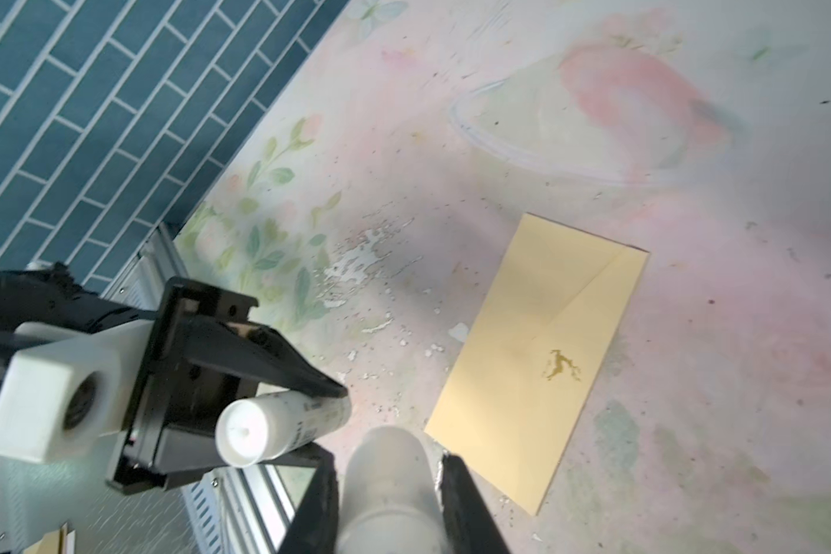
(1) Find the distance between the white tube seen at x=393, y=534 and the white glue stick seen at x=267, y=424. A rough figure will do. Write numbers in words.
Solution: Ten centimetres.
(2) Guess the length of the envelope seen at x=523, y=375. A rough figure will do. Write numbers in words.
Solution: Twenty-two centimetres.
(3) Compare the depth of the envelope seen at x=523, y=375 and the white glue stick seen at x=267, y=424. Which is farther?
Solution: The envelope.
